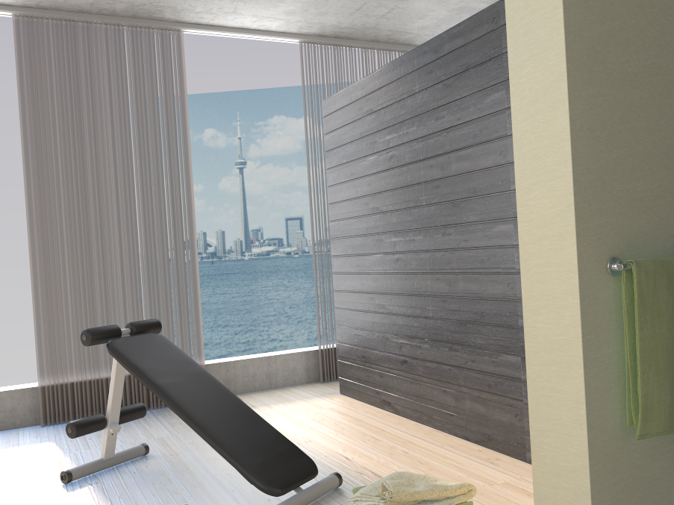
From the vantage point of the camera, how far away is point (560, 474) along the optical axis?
163 cm

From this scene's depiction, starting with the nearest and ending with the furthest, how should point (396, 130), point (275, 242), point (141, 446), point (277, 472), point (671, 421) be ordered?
point (671, 421) < point (277, 472) < point (141, 446) < point (396, 130) < point (275, 242)

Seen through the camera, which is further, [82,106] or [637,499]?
[82,106]

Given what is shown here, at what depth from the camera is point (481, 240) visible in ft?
10.7

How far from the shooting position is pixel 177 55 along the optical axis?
191 inches

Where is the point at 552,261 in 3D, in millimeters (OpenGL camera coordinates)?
(531, -22, -1620)

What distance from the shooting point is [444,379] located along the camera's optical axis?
361cm

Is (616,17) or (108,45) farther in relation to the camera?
(108,45)

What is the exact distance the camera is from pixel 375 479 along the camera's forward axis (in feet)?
9.72

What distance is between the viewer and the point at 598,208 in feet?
5.19

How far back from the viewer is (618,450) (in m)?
1.59

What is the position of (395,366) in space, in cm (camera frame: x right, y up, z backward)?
(37, -71, -408)

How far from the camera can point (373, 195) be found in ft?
13.8

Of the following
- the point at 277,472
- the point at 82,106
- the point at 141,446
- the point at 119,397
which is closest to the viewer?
the point at 277,472

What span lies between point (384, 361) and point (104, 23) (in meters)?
3.02

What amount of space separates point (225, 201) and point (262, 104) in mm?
5334

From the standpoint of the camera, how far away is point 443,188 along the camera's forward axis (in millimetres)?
3524

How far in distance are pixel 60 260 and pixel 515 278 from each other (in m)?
3.04

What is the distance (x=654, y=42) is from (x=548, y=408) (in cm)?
97

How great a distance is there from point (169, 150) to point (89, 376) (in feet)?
5.54

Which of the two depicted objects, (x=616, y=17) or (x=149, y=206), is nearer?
(x=616, y=17)

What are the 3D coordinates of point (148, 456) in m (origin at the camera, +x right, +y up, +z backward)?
(-1.01, -1.10, -3.56)

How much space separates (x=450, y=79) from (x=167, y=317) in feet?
8.68
